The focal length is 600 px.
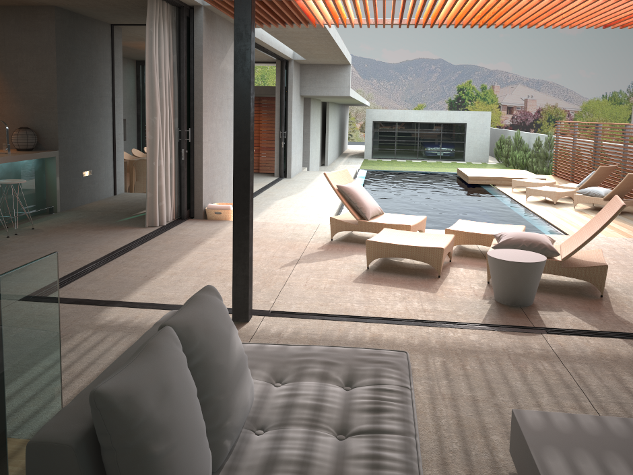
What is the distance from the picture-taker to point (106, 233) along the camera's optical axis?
7305 millimetres

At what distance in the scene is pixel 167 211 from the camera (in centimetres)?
807

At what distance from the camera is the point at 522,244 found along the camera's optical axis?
5499 millimetres

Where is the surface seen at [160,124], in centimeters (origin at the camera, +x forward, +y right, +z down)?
(761, -203, -146)

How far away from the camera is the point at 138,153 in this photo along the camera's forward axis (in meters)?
14.4

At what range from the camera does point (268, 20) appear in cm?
785

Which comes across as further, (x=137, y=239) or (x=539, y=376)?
(x=137, y=239)

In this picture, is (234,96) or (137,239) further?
(137,239)

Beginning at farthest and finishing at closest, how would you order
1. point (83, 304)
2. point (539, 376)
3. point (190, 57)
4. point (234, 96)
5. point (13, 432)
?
point (190, 57)
point (83, 304)
point (234, 96)
point (539, 376)
point (13, 432)

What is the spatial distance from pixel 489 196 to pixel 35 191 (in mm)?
9736

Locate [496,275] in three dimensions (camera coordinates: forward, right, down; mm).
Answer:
(4992, 1489, 313)

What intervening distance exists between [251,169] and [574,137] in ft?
49.3

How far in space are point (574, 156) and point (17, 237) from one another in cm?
1511

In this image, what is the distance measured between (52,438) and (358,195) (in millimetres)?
5957

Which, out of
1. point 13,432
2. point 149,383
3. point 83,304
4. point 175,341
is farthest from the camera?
point 83,304

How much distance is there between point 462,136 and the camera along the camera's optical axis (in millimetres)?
32562

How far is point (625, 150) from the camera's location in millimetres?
13396

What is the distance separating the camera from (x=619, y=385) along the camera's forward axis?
3.55 meters

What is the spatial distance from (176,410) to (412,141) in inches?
1274

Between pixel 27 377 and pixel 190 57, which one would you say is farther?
pixel 190 57

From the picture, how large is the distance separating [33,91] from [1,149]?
3.28 ft

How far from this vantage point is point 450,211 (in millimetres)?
11529

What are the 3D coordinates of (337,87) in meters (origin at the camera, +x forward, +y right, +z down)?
(17.29, 0.63, -4.42)
